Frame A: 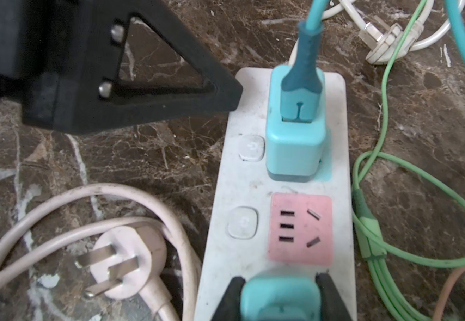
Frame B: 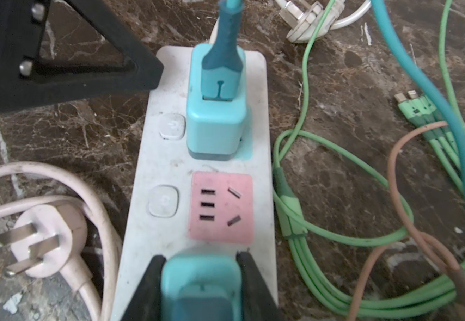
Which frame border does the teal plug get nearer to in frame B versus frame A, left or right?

Left.

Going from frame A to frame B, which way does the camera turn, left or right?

Right.

